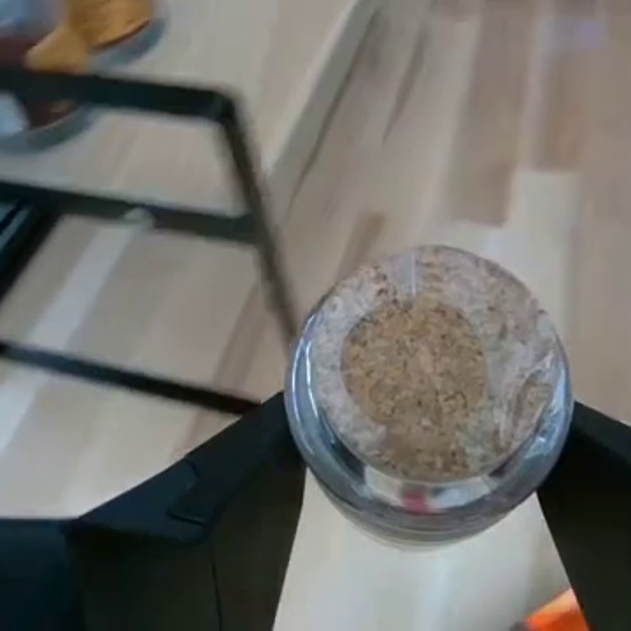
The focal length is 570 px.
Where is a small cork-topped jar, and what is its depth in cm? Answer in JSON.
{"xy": [428, 382], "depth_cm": 7.6}
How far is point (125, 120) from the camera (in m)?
0.17
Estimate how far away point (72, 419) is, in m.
0.28
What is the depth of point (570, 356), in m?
0.28
